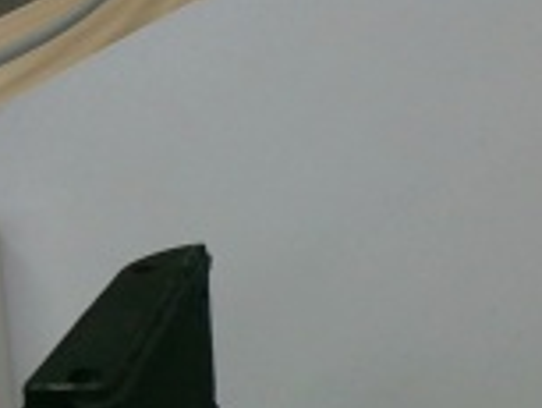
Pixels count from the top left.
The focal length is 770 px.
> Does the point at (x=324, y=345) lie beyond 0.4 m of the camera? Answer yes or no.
no
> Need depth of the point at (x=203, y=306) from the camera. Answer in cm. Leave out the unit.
9.7
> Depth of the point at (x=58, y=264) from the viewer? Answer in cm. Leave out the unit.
30.0
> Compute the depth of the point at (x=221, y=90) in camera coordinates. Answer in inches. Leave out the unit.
14.1
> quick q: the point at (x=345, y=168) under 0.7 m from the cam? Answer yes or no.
yes
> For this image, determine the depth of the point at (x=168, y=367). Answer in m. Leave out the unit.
0.083
